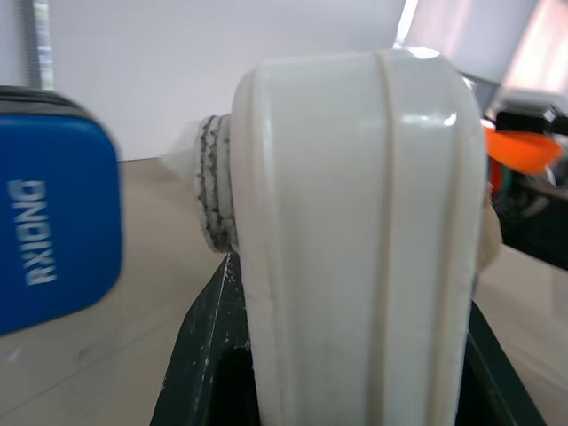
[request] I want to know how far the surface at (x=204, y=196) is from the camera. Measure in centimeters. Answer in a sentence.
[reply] The camera sees the surface at (x=204, y=196) at a depth of 6.2 cm.
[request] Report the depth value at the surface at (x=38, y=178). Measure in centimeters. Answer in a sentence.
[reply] The photo places the surface at (x=38, y=178) at a depth of 25.8 cm.
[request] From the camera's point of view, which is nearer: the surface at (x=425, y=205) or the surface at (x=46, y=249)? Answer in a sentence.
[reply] In the comparison between the surface at (x=425, y=205) and the surface at (x=46, y=249), the closer to the camera is the surface at (x=425, y=205).
